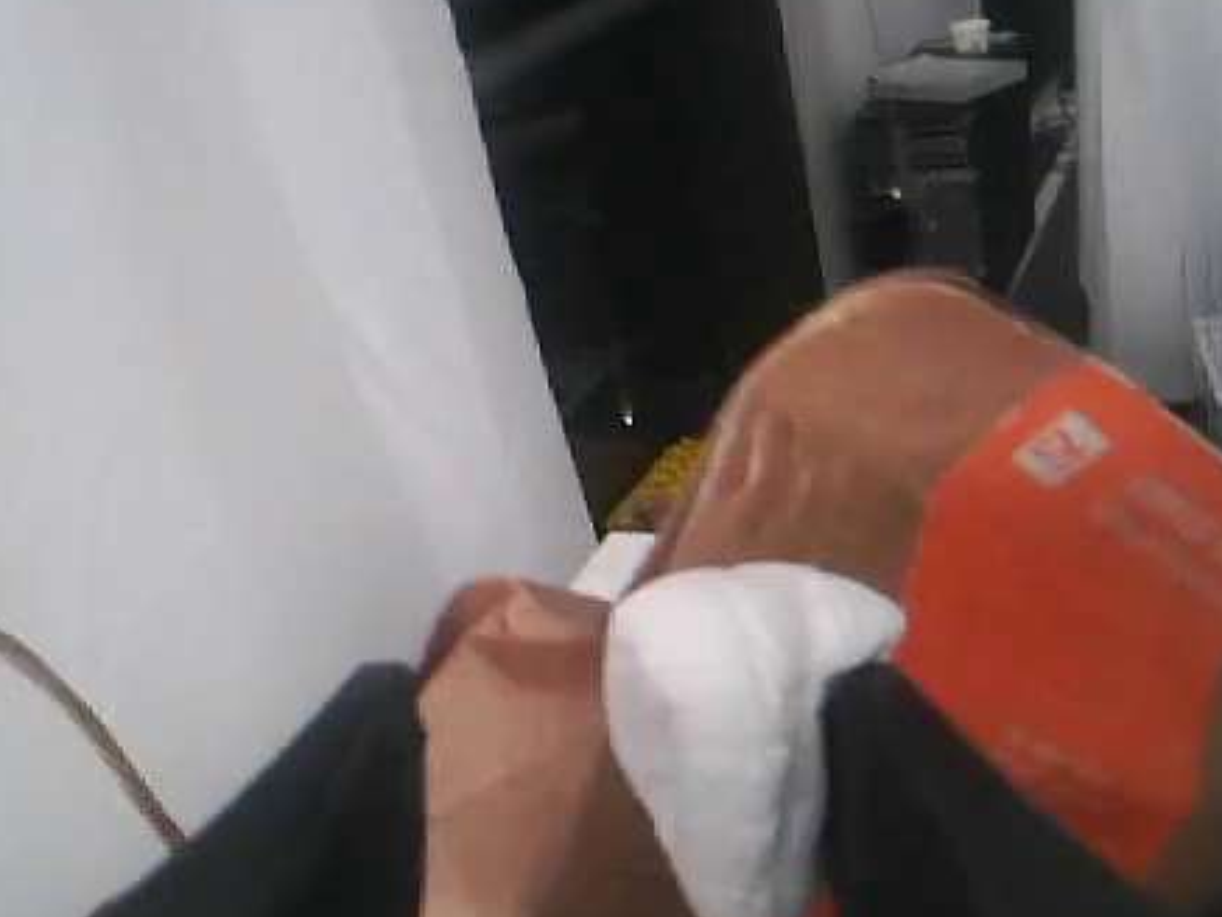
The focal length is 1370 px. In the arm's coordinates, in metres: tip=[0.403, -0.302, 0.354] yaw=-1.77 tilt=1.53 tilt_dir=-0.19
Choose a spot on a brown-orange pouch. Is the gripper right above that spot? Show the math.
Brown-orange pouch: at (1086, 596)
Going straight down, the gripper lands at: (624, 760)
Error right in the image ≈ 0.050 m
Error up in the image ≈ 0.043 m
Image right, in the arm's axes = (cos(yaw), sin(yaw)) = (cos(-1.77), sin(-1.77)) = (-0.198, -0.980)
Image up, in the arm's axes = (-sin(yaw), cos(yaw)) = (0.980, -0.198)
Move = error right × image right + error up × image up = 0.050 × (-0.198, -0.980) + 0.043 × (0.980, -0.198) = (0.032, -0.058) m
Goal = tip + move = (0.403, -0.302) + (0.032, -0.058) = (0.435, -0.360) m
Length of the move = √(0.032² + (-0.058)²) = 0.066 m
Lined up (within 0.02 m)? 0.066 ≥ 0.02, so no
